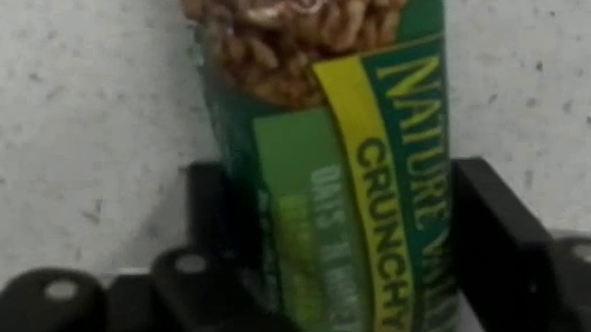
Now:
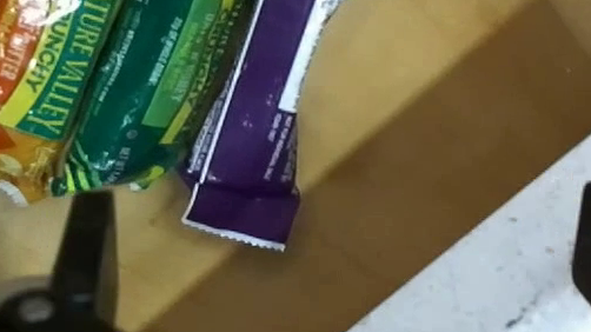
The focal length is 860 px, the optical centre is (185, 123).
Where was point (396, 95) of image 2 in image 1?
out of view
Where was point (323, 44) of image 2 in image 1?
out of view
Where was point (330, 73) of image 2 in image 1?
out of view
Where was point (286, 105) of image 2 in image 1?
out of view
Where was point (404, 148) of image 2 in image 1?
out of view
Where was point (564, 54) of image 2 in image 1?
out of view
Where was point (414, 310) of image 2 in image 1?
out of view
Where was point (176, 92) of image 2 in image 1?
out of view
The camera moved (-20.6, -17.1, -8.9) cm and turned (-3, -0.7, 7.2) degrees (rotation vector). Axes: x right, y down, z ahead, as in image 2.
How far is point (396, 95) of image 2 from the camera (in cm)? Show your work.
Same point in image 1: out of view, so can't triangulate
Depth ≈ 33.6 cm
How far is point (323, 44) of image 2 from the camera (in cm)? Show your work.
Same point in image 1: out of view, so can't triangulate
Depth ≈ 32.4 cm
